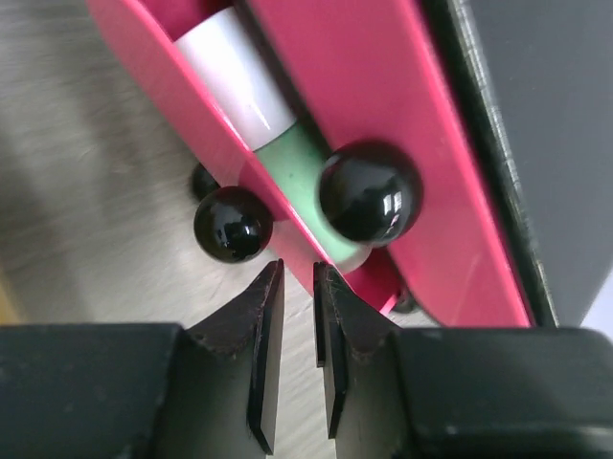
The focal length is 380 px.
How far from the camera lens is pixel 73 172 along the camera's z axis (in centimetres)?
19.4

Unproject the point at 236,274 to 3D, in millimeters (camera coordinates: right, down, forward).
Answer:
(-48, 31, 253)

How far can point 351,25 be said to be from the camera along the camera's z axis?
0.09 metres

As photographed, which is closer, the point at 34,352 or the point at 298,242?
the point at 34,352

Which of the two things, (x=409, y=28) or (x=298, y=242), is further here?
(x=298, y=242)

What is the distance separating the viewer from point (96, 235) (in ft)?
0.67

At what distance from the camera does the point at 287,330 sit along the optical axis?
0.28m

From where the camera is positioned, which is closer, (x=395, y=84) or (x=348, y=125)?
(x=395, y=84)

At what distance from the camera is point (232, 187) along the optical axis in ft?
0.49

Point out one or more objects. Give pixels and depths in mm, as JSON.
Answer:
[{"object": "white-and-green cylinder", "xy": [279, 134], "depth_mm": 140}]

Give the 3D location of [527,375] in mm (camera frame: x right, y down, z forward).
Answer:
(19, 12, 31)

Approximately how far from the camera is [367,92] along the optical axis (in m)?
0.10

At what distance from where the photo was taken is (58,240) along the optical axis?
19.4 cm

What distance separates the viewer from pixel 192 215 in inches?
9.11

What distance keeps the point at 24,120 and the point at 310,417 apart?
28.1cm

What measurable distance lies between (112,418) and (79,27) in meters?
0.22

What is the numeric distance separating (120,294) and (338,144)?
0.16 m

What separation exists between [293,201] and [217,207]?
2.9 cm
